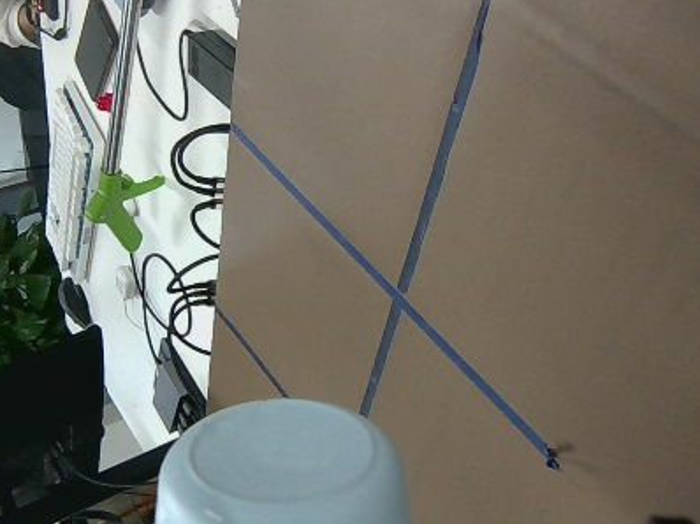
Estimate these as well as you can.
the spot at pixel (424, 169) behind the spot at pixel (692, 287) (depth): 130 millimeters
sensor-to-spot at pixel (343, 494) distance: 176 millimeters
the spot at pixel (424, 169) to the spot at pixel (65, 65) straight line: 895 millimeters
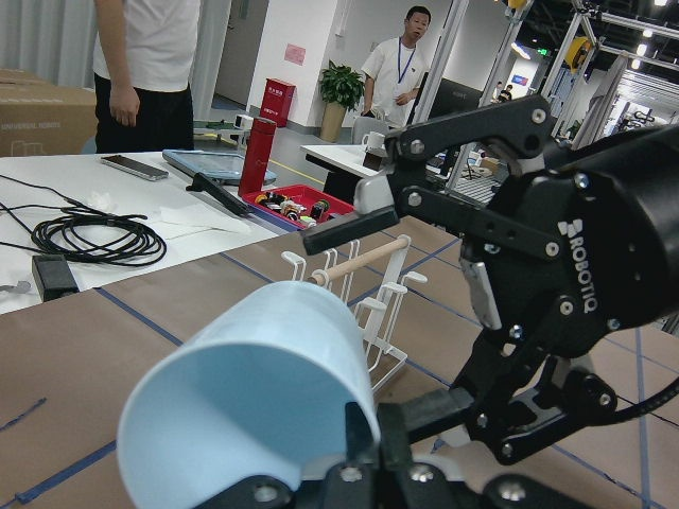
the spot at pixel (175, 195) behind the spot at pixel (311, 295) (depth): 1051 millimeters
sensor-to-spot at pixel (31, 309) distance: 584 millimeters
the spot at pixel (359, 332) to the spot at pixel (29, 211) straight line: 980 millimeters
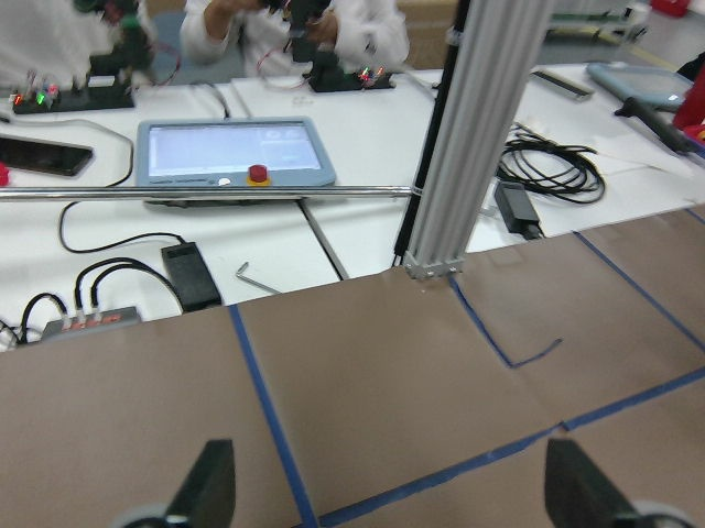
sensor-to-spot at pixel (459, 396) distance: 440 millimeters
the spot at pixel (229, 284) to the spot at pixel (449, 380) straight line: 238 millimeters
